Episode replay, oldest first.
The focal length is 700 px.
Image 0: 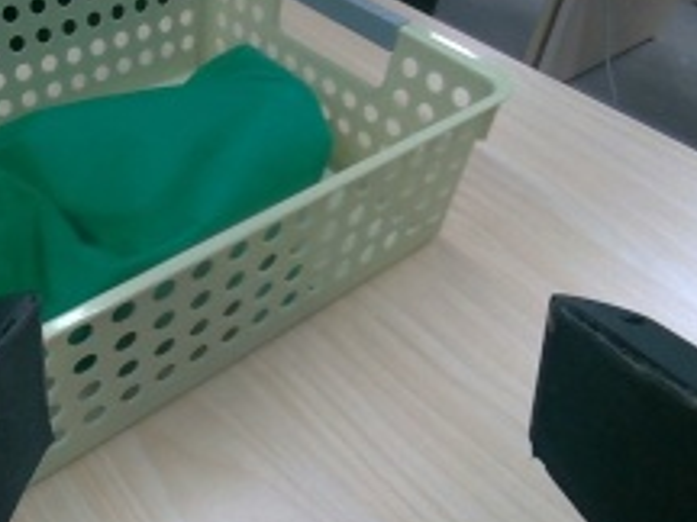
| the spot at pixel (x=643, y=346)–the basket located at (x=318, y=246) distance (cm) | 19.0 |
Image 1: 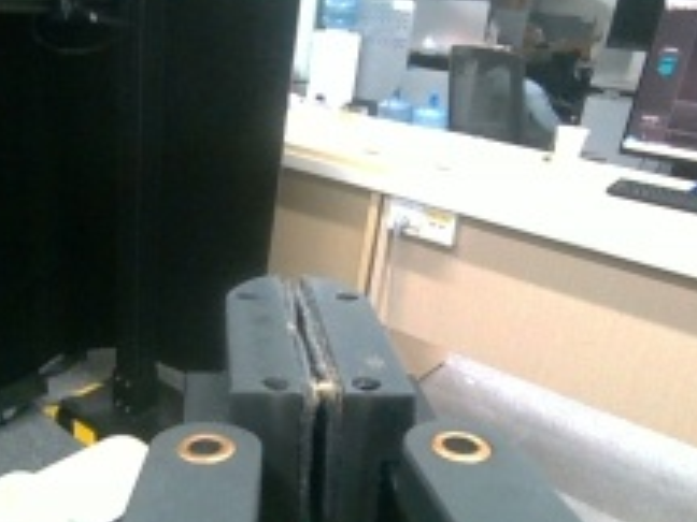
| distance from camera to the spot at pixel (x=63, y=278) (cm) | 163.1 |
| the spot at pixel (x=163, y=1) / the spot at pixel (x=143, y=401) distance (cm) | 100.2 |
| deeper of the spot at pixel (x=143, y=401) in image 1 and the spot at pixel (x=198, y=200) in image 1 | spot at pixel (x=143, y=401) in image 1 |
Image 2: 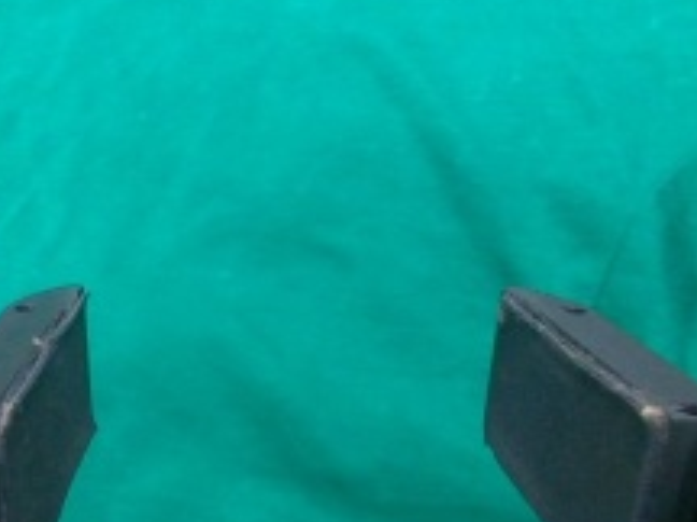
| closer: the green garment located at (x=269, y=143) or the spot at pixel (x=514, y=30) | green garment located at (x=269, y=143) |
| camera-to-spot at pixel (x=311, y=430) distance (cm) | 13.9 |
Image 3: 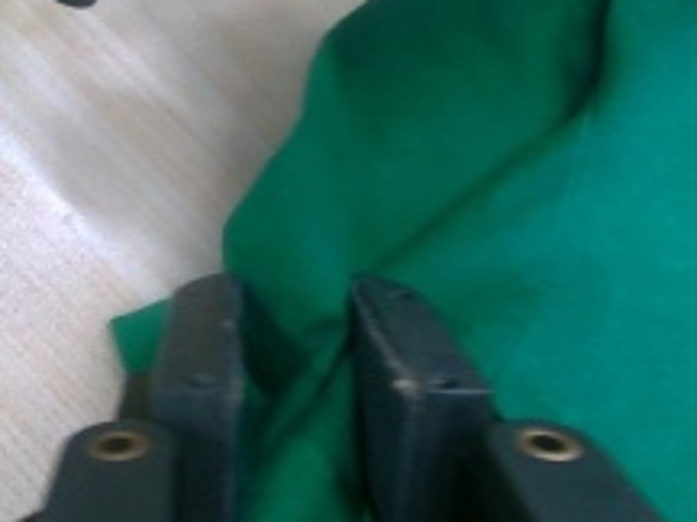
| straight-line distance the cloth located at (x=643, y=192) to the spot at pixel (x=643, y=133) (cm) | 1.3 |
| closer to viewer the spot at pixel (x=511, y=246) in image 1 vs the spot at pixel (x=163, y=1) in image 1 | spot at pixel (x=163, y=1) in image 1 |
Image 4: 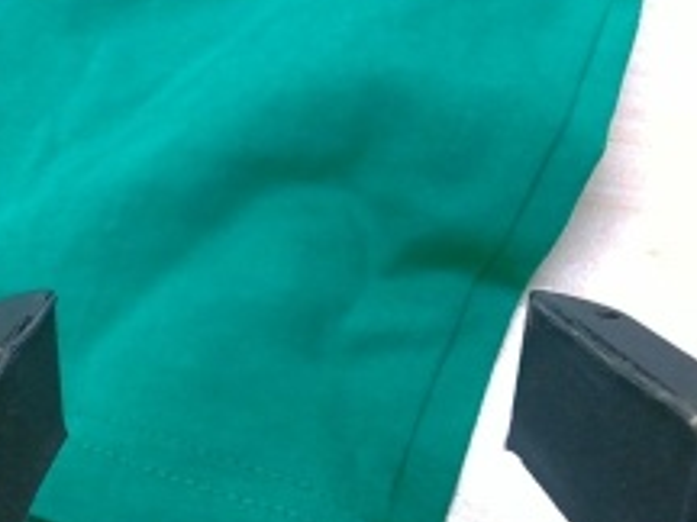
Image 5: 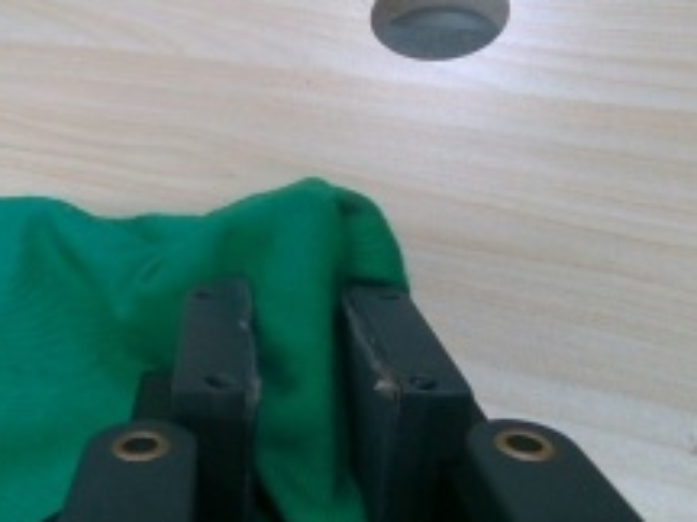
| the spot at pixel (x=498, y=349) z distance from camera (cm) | 20.6 |
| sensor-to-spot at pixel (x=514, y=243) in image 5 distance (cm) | 22.4 |
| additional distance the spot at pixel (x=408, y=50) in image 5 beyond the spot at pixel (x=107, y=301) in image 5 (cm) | 12.3 |
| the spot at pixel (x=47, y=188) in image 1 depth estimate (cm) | 151.0 |
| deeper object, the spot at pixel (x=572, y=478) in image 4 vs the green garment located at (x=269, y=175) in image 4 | green garment located at (x=269, y=175) in image 4 |
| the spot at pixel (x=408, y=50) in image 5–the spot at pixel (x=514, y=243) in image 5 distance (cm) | 9.5 |
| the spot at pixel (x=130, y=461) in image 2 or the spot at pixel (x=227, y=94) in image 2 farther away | spot at pixel (x=227, y=94) in image 2 |
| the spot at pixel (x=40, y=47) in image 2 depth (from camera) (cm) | 18.2 |
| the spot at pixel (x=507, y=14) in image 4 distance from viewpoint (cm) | 17.9 |
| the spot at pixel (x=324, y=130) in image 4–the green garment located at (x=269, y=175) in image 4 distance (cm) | 1.6 |
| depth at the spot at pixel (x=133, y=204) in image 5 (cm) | 24.1 |
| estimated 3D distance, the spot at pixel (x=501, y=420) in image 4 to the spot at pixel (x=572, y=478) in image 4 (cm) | 5.7 |
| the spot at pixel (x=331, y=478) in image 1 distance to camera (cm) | 8.2 |
